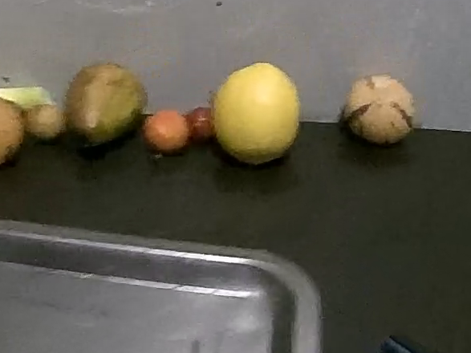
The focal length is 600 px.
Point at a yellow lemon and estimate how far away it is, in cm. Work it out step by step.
Position in the image: (255, 107)
Opposite edges: (256, 63), (256, 164)
Apparent span = 164 - 63 = 101 px
Actual span ~ 6.3 cm
Distance = focal length * actual span / apparent span = 600 * 6.3 / 101 = 37.4 cm
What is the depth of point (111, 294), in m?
0.294
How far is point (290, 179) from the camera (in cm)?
37.8
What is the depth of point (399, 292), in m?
0.297
